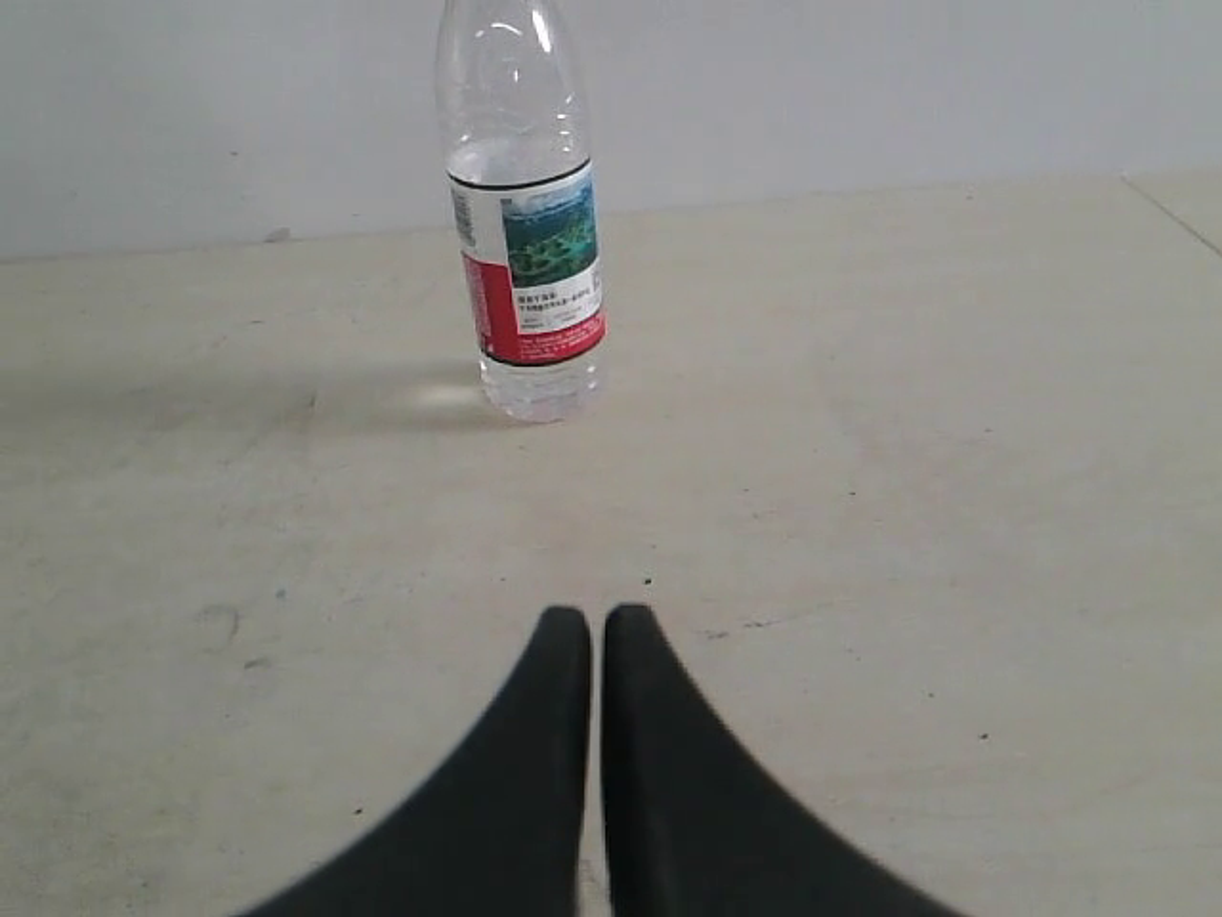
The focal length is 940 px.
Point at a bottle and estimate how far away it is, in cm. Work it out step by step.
Pixel: (510, 109)
Opposite edges: (454, 216), (593, 200)
Size in the image = sqrt((593 - 454)**2 + (216 - 200)**2) = 140 px
Actual size ~ 6.3 cm
Distance from the camera = focal length * actual size / size in the image = 940 * 6.3 / 140 = 42.3 cm
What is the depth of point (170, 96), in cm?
62.0
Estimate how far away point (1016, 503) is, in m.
0.395
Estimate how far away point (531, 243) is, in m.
0.419
